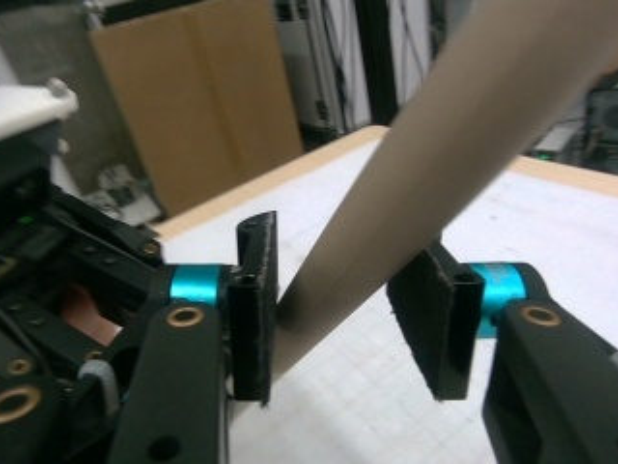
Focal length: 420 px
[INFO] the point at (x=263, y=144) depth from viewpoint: 202.3 centimeters
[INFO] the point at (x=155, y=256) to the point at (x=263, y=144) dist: 190.9 centimeters
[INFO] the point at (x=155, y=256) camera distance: 17.2 centimeters
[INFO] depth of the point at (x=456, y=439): 25.2 centimeters
